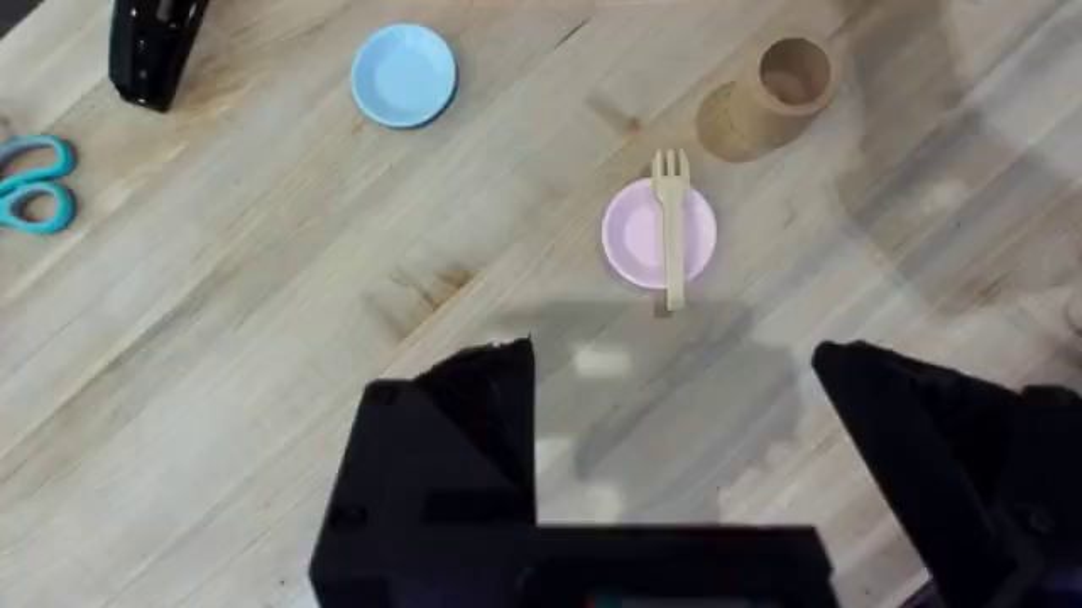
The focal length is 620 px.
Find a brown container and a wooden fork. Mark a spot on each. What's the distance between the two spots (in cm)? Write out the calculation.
Brown container: at (783, 83), depth ≈ 43.3 cm
Wooden fork: at (672, 232), depth ≈ 43.3 cm
Offset across the image ≈ 13.1 cm
Depth offset = 43.3 - 43.3 = 0.0 cm
Distance = √(offset across the image² + depth offset²) = √(13.1² + 0.0²) = 13.1 cm
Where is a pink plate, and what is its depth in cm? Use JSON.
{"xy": [639, 240], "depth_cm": 43.9}
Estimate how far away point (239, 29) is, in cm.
48.1
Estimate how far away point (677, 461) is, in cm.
42.8
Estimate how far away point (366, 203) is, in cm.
46.1
